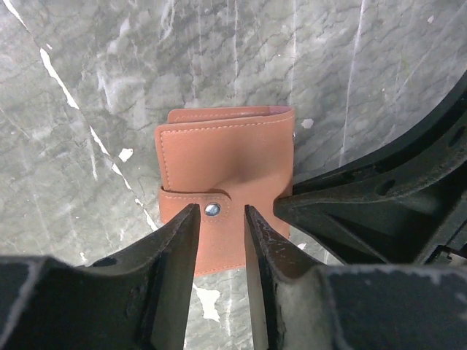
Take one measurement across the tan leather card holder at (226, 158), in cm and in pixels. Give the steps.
True size ≈ 8.0 cm
Edges: (159, 193), (290, 188)
Size in pixels = √((290 − 159)² + (193 − 188)²) = 131 px
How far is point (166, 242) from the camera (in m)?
0.093
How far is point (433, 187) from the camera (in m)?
0.108
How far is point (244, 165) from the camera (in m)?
0.164
